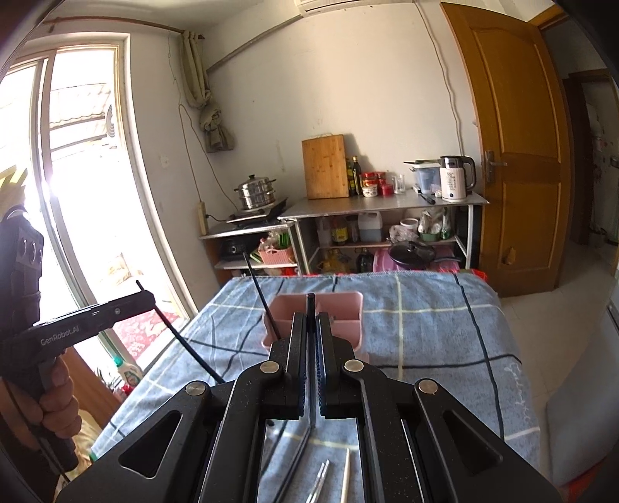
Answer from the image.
Query: Which sits in front relative to the camera, the spot at pixel (x=244, y=356) or the spot at pixel (x=205, y=276)?
Result: The spot at pixel (x=244, y=356)
Query: Estimate how far the spot at pixel (x=131, y=261) lies from the spot at pixel (x=205, y=276) in the physical scene.
Result: 2.64 metres
Query: Range to the spot at pixel (x=276, y=151)?
Result: 1.67 metres
Query: So how far is the spot at pixel (x=244, y=356) from the spot at pixel (x=506, y=215)?
Result: 1.51 metres
Query: camera to the spot at pixel (x=390, y=136) distance pls
Result: 1.38 metres
